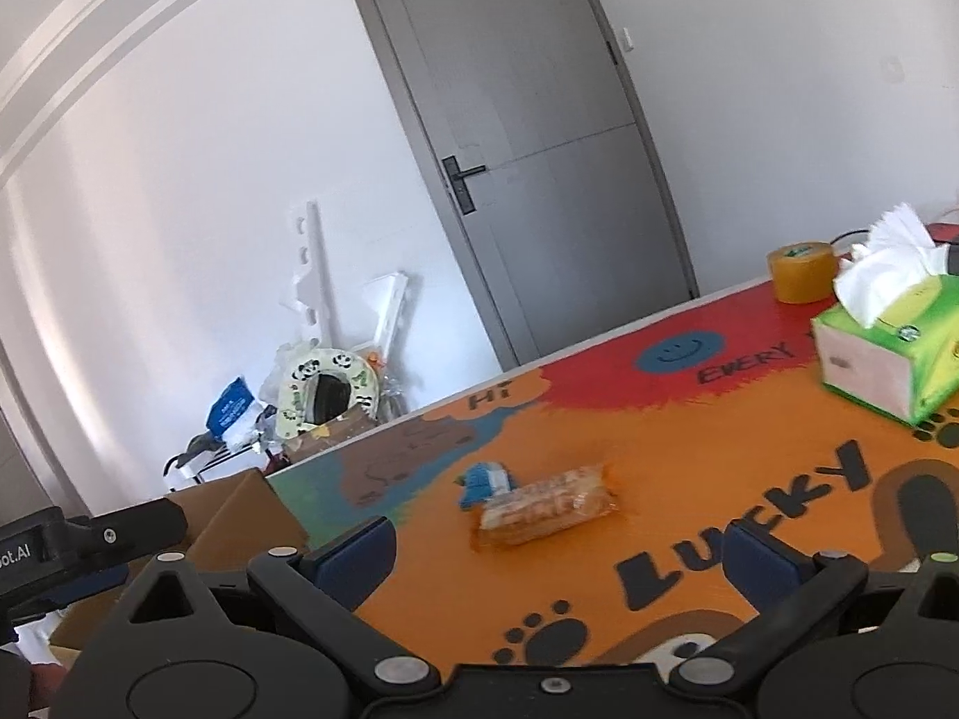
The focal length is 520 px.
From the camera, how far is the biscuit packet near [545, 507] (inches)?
13.1 inches
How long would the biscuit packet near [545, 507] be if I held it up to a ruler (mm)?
89 millimeters
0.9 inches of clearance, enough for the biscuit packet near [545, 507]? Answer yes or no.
no
